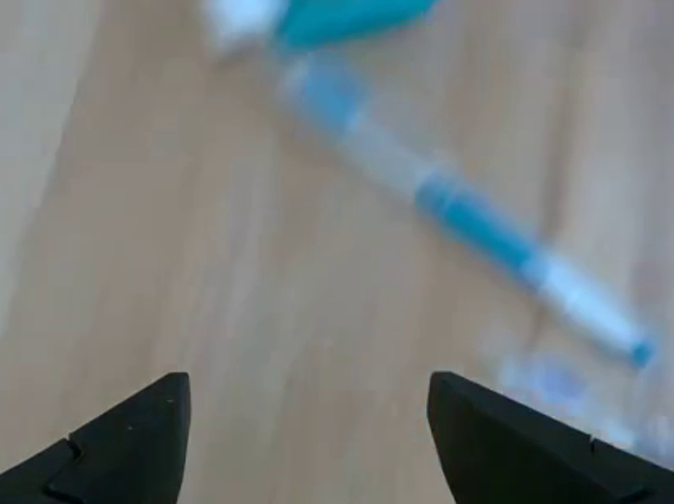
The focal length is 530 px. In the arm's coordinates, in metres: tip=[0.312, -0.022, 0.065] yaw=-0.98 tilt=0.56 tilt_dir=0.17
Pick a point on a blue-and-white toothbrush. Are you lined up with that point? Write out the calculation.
Blue-and-white toothbrush: pixel (326, 90)
Spot straight below the gripper: (238, 386)
Error right in the picture ≈ 0.032 m
Error up in the picture ≈ 0.109 m
Picture right, in the arm's axes = (cos(yaw), sin(yaw)) = (cos(-0.98), sin(-0.98)) = (0.557, -0.830)
Picture up, in the arm's axes = (-sin(yaw), cos(yaw)) = (0.830, 0.557)
Move = error right · picture right + error up · picture up = 0.032 · (0.557, -0.830) + 0.109 · (0.830, 0.557) = (0.108, 0.034) m
Target = tip + move = (0.312, -0.022) + (0.108, 0.034) = (0.420, 0.012) m
Length of the move = √(0.108² + 0.034²) = 0.113 m
Lined up (within 0.02 m)? 0.113 ≥ 0.02, so no
